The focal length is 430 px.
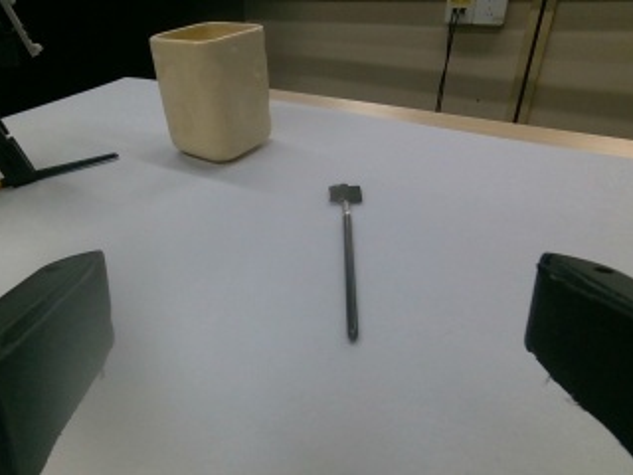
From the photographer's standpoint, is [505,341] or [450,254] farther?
[450,254]

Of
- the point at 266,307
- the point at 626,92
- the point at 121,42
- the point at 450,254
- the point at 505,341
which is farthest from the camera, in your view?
the point at 626,92

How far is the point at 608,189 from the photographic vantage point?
0.34m

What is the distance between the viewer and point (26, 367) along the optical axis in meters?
0.06

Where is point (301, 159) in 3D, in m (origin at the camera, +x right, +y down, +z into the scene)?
(-0.015, -0.073, 0.403)

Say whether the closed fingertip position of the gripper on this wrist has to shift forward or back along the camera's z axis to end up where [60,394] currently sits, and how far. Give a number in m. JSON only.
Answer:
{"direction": "back", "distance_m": 0.047}

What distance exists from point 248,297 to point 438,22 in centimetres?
139.7

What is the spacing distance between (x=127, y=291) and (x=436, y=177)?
25.7 cm

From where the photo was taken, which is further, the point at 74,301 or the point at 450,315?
the point at 450,315

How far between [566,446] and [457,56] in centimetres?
144.1

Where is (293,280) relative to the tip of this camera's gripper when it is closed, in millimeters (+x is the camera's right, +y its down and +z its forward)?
(-13, 18, 150)

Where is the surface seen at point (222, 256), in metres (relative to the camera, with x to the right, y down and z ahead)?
(-0.063, 0.013, 0.283)

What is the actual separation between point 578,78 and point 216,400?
1.48 m

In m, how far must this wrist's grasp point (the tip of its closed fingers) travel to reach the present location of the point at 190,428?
0.12

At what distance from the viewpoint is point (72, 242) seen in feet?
0.98

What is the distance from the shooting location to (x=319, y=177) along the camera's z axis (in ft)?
1.23

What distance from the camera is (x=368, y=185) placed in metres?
0.36

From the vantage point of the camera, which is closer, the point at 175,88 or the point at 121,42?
the point at 175,88

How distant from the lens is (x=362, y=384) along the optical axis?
201 millimetres

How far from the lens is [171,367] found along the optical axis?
0.21 m

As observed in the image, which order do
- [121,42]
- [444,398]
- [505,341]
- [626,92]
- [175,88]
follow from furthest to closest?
[626,92]
[121,42]
[175,88]
[505,341]
[444,398]

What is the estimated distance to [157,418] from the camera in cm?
18.5

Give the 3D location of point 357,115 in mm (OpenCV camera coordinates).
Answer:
(45, -138, 492)

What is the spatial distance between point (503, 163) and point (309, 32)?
4.577ft

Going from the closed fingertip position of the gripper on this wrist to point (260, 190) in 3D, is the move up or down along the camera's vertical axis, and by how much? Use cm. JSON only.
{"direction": "up", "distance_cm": 4.7}

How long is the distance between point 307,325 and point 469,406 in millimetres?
85

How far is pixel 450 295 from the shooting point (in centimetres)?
25.0
